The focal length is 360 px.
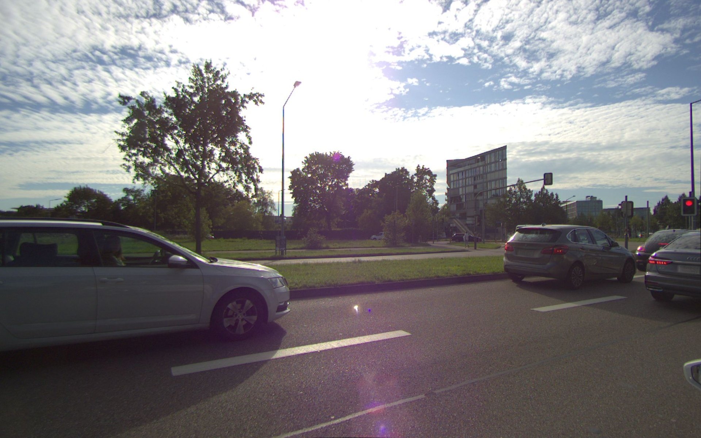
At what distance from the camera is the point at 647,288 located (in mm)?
7066

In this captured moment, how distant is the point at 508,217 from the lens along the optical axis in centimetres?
7898

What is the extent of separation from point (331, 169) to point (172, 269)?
75.6m

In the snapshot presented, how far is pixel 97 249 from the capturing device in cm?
472

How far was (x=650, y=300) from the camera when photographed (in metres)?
7.05

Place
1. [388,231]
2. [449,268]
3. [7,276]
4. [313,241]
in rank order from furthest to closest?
[388,231] → [313,241] → [449,268] → [7,276]

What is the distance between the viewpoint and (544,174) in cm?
2958

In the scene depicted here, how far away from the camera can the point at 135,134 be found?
19.7 metres

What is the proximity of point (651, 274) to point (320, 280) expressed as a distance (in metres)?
6.72

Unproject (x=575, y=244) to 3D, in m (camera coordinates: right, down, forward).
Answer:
(5.51, 0.54, 8.93)

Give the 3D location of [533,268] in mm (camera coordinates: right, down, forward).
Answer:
(4512, 1116, 8965)

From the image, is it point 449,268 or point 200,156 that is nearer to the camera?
point 449,268

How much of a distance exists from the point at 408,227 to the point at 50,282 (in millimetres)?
39058

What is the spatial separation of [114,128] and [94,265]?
19118mm

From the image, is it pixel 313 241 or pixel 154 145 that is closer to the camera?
pixel 154 145

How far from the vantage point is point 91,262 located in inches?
153

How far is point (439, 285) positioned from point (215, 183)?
16134 mm

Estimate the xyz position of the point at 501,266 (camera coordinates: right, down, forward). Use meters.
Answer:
(4.05, 1.17, 9.79)

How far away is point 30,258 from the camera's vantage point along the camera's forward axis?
405cm

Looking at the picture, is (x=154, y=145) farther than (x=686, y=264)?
Yes

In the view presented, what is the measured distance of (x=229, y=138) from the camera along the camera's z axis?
66.6ft

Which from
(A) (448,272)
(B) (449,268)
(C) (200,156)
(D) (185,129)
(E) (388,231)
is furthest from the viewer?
(E) (388,231)

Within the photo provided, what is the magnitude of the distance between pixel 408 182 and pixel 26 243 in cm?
7536
